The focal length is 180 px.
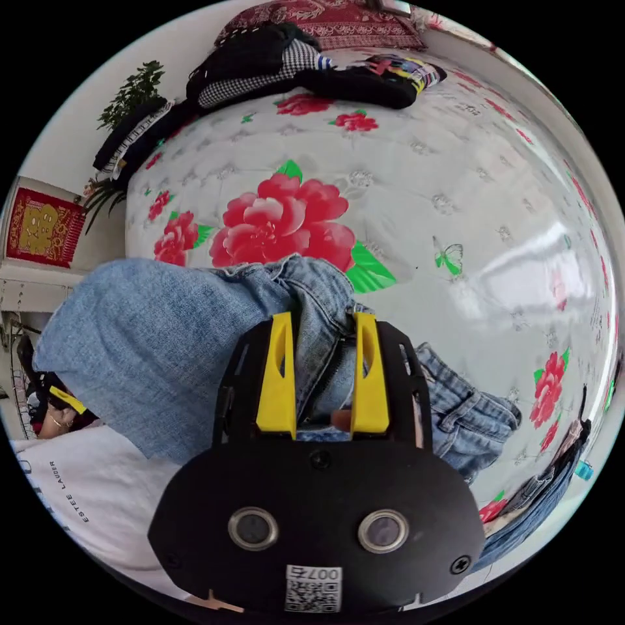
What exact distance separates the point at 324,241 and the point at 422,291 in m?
0.139

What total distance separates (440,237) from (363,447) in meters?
0.265

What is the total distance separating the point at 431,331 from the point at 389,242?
0.402ft

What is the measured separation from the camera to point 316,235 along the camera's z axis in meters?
0.227

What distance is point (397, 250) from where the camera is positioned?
0.686 ft

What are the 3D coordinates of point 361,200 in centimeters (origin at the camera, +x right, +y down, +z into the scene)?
(6.7, -16.6, 22.0)

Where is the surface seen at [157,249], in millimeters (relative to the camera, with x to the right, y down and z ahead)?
(-334, -151, 290)

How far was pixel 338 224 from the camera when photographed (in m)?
0.223

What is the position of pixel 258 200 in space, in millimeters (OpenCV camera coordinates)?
(-87, -187, 247)

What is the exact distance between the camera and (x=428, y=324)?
199 mm

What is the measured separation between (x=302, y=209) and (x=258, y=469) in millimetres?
277

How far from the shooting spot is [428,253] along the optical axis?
0.662 feet

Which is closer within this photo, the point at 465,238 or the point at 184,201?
the point at 465,238

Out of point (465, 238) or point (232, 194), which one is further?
point (232, 194)

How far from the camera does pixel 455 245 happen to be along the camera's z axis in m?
0.195

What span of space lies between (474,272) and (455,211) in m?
0.096

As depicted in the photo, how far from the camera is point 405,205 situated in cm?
20.9

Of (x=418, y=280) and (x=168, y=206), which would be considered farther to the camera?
(x=168, y=206)

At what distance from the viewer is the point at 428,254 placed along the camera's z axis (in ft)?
0.662

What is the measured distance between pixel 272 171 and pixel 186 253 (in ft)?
0.681

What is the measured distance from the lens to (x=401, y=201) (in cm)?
21.0
